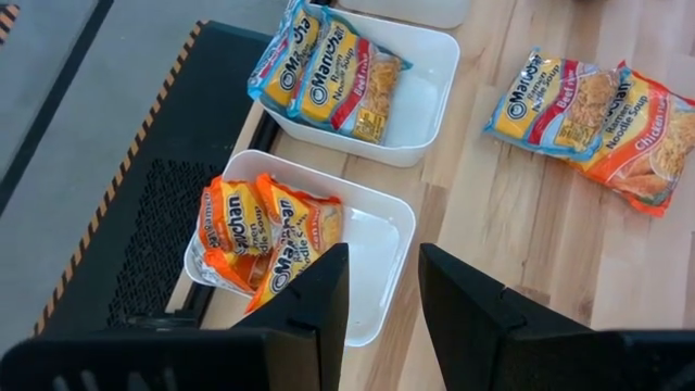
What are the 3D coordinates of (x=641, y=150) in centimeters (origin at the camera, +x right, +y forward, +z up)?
(31.7, 38.0, 5.3)

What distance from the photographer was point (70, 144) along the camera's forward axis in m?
1.433

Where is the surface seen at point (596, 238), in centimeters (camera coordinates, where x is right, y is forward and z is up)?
(27.6, 39.1, -4.4)

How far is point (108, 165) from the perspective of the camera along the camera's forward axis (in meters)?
1.399

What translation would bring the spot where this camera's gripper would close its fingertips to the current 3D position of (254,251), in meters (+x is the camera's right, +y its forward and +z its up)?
(-0.104, 0.234, -0.032)

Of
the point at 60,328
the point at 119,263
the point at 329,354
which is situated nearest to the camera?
the point at 329,354

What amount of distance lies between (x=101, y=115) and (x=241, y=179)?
57.94 inches

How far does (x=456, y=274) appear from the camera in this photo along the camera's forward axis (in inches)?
3.25

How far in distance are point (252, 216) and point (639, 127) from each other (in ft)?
1.388

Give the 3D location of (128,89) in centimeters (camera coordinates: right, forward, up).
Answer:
(-94.2, 147.8, 46.4)

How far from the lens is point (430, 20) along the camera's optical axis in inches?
18.65

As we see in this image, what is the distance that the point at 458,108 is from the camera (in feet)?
1.459

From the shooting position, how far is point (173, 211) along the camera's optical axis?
2.379ft

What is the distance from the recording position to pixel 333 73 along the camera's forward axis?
0.381 meters

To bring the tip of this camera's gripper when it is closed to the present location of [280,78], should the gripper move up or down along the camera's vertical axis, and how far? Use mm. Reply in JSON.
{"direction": "up", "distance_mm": 141}

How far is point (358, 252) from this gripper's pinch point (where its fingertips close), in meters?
0.295

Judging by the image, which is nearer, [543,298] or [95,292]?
[543,298]

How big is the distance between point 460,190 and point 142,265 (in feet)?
2.078

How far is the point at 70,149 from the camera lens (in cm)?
142.8

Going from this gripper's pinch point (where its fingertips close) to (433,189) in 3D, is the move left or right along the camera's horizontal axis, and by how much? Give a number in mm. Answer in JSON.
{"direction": "right", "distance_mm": 89}

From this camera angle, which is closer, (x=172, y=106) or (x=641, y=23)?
(x=641, y=23)

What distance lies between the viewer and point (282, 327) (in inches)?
2.31

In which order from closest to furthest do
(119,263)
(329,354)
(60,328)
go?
(329,354) → (119,263) → (60,328)

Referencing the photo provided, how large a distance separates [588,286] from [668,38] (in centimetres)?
34.5

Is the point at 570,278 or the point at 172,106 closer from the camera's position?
the point at 570,278

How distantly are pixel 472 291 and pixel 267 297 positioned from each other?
26.0 cm

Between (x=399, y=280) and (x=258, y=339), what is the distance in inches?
14.67
